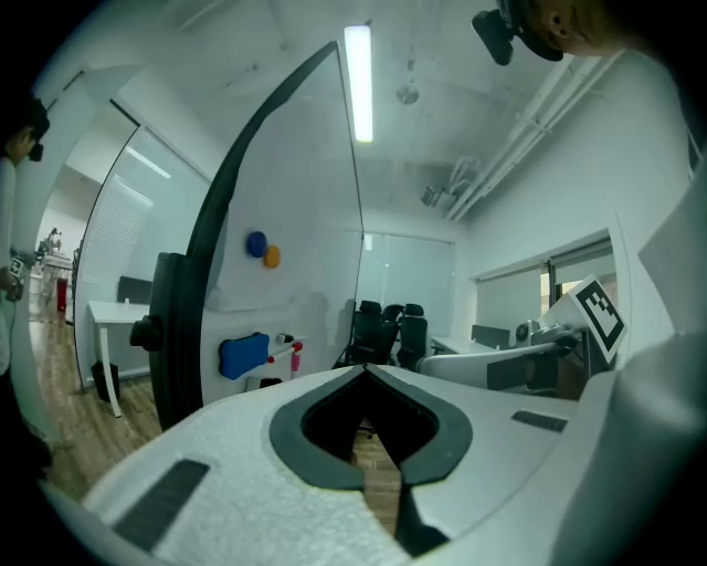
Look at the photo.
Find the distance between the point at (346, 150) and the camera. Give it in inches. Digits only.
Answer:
18.8
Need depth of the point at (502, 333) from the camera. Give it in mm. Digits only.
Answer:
1553
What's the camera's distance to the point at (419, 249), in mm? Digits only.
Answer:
2673
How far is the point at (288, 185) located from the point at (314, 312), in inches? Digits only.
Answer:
11.3
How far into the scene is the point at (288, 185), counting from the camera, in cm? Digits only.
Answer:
21.0
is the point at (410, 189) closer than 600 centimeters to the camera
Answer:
yes
